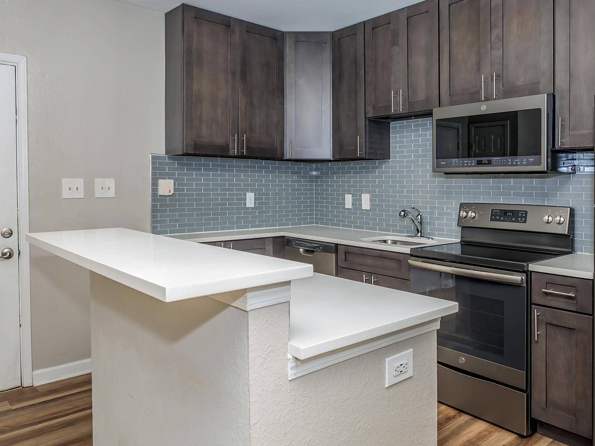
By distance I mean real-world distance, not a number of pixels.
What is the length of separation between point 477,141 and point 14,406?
3.13 metres

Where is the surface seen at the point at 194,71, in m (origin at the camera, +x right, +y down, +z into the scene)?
(-0.72, -1.06, 3.51)

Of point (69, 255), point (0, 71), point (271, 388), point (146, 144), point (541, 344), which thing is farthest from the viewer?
point (146, 144)

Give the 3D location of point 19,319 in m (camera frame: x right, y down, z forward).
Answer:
(-1.74, 0.61, 3.16)

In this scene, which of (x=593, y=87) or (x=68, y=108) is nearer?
(x=593, y=87)

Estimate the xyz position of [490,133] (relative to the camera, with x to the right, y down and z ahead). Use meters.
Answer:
(1.13, -0.52, 2.84)

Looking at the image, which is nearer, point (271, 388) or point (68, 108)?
point (271, 388)

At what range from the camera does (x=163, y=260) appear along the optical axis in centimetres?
127

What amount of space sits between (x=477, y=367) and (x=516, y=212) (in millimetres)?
1011

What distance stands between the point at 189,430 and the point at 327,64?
10.5 ft

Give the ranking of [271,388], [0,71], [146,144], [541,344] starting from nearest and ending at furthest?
[271,388]
[541,344]
[0,71]
[146,144]

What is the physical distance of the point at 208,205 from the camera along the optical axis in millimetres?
3986

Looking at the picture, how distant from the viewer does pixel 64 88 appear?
324 centimetres

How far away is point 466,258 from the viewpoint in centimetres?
270

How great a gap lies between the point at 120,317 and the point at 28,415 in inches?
58.8

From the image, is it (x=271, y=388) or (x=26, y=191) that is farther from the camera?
(x=26, y=191)

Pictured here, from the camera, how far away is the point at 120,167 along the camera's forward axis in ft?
11.5

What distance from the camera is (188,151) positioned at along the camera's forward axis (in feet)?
11.5

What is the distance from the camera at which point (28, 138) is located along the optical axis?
311cm

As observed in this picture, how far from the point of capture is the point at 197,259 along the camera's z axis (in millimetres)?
1279

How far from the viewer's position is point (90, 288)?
218 centimetres

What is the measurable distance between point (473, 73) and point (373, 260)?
4.35 feet

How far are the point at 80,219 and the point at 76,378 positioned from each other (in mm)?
1055
